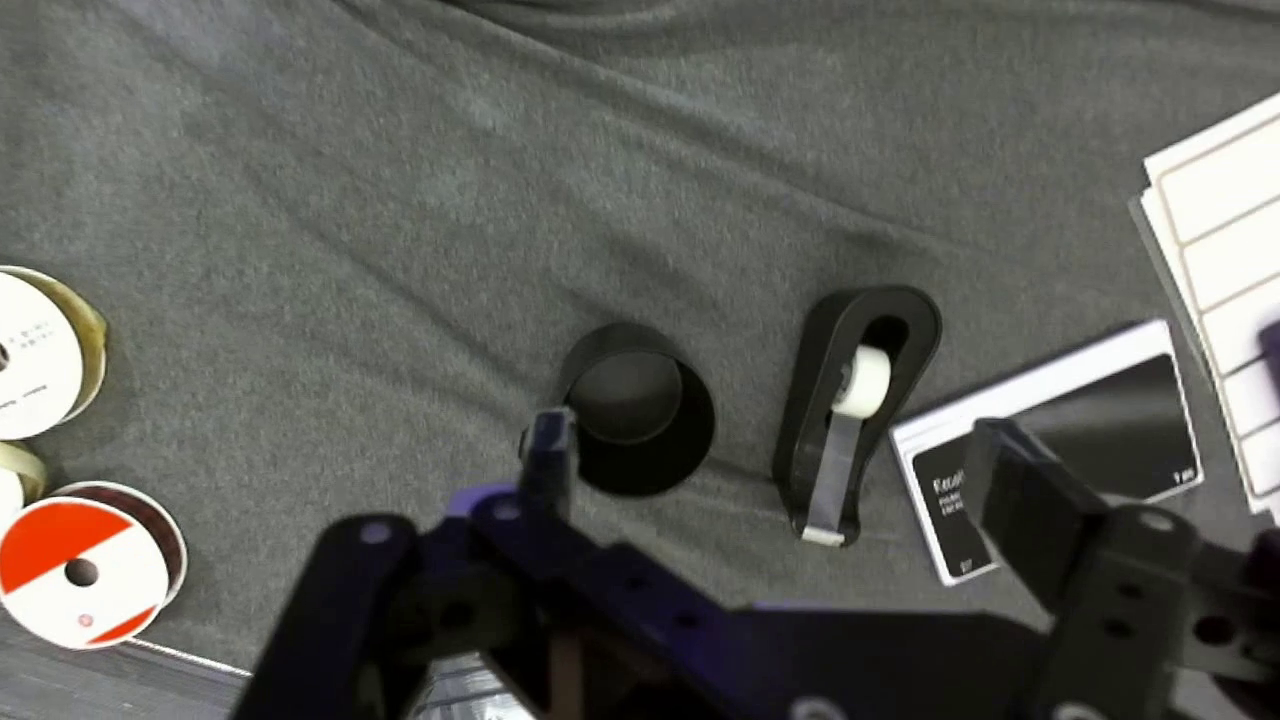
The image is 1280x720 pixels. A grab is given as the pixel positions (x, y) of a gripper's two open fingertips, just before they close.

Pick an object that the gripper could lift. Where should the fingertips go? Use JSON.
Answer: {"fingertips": [[786, 391], [904, 419]]}

